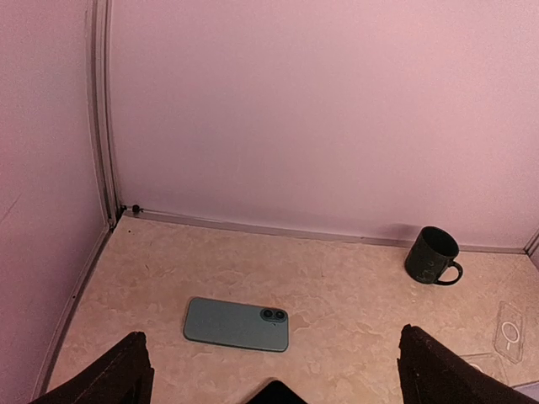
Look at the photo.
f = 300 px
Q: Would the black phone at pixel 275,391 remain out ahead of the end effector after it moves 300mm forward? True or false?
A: False.
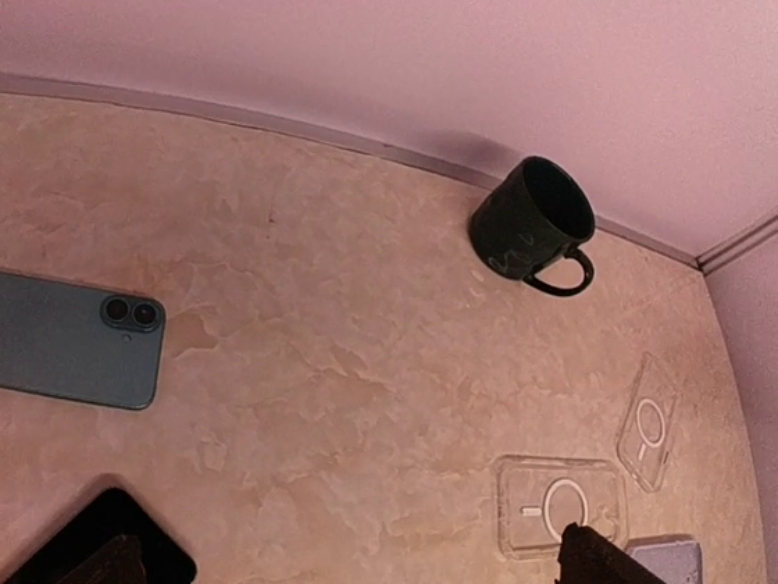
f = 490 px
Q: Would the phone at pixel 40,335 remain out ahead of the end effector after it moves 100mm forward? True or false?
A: True.
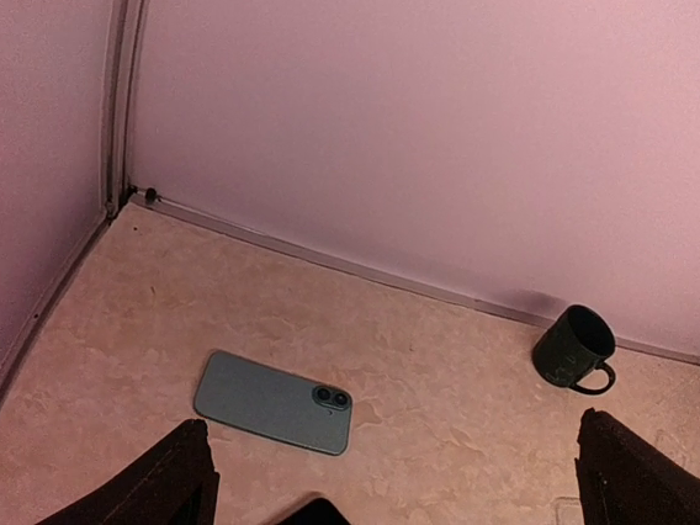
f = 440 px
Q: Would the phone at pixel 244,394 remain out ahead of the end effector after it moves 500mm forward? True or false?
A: False.
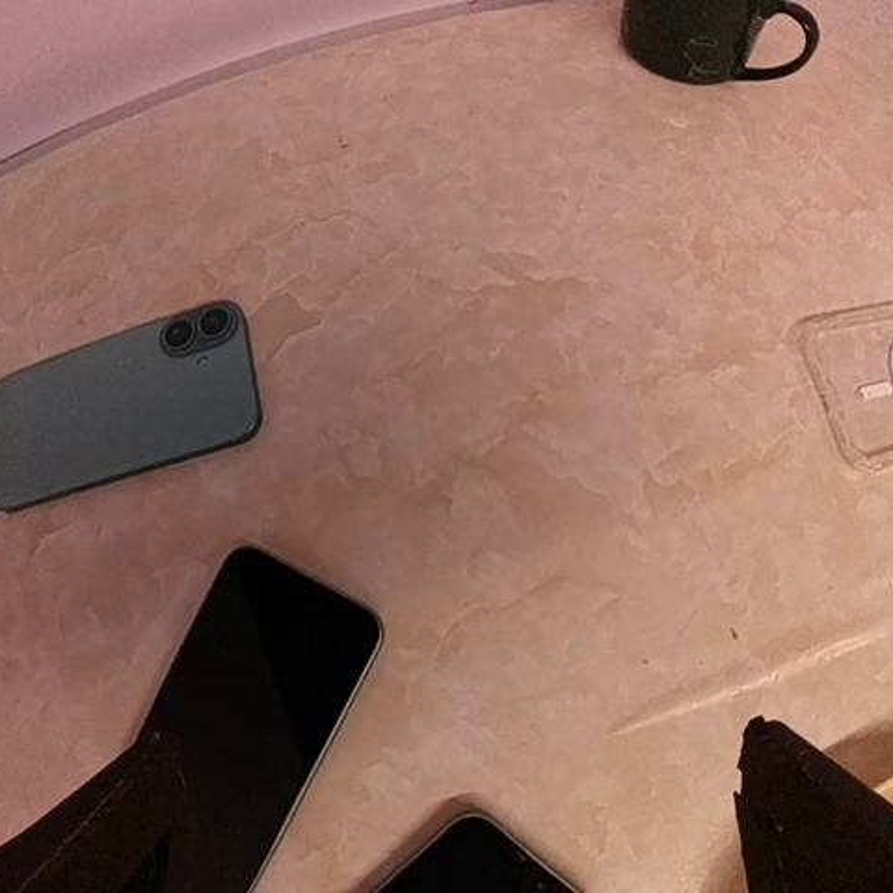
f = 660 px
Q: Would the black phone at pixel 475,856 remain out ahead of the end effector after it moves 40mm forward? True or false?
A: True.
